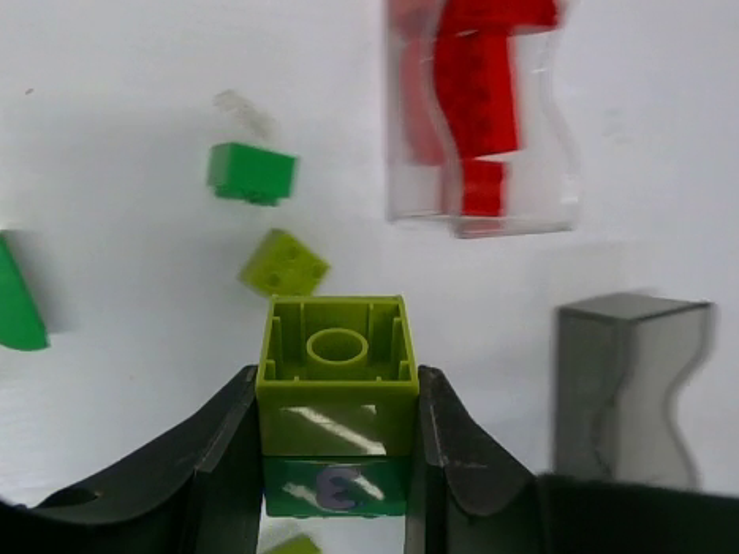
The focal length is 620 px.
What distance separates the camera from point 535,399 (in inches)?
16.80

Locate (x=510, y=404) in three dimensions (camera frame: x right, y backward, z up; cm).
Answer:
(9.4, -41.5, -8.6)

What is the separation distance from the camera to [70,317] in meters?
0.272

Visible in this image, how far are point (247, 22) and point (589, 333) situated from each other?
0.273 meters

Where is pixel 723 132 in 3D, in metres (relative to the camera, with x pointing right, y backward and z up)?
(0.274, -0.495, 0.112)

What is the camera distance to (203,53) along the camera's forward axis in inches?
11.40

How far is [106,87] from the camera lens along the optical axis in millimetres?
270

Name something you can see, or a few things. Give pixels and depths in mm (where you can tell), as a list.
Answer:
- lime brick [336, 350]: 144 mm
- clear box [399, 168]
- dark grey box [625, 382]: 381 mm
- dark green brick [336, 485]: 132 mm

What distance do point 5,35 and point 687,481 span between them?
0.479 metres

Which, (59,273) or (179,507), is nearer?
(179,507)

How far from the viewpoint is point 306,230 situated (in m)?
0.326

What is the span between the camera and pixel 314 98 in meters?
0.320

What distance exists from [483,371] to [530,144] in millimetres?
145

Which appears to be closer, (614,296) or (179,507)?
(179,507)

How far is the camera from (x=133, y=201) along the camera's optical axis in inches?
11.05

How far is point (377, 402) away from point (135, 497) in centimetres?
6.1

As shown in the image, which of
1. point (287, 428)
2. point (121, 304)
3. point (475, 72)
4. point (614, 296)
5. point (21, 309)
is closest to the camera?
point (287, 428)

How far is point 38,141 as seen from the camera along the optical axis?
0.259 metres
